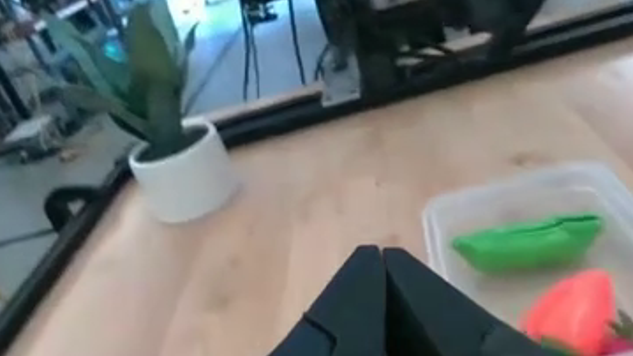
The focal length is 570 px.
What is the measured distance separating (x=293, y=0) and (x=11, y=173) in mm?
3296

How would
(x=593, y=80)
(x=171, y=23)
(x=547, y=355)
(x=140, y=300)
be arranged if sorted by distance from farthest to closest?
1. (x=593, y=80)
2. (x=171, y=23)
3. (x=140, y=300)
4. (x=547, y=355)

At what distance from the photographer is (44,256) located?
0.607m

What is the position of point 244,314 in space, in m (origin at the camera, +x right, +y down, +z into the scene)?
(-0.054, 0.102, 0.429)

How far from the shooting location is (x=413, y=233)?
450 mm

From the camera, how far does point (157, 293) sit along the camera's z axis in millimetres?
493

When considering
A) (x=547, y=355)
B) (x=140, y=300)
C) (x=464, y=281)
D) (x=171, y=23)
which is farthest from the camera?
(x=171, y=23)

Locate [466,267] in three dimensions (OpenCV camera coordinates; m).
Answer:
(0.104, 0.062, 0.394)

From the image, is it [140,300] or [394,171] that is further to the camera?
[394,171]

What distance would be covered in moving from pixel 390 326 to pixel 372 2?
387 mm

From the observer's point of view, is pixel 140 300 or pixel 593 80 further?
pixel 593 80

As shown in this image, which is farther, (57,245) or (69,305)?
(57,245)

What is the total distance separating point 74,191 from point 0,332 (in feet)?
0.739

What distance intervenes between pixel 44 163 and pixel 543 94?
3748 millimetres

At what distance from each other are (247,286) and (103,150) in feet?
11.113

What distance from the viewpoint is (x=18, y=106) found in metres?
4.014

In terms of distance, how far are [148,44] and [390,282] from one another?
1.574 feet

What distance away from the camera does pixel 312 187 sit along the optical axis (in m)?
0.572

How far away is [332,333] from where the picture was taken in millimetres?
71

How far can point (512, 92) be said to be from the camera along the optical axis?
0.614m

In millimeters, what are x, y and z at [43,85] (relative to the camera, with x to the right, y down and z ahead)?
(-1902, -644, 4019)

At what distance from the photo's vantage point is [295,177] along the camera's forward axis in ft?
1.981

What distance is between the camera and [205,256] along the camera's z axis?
20.49 inches
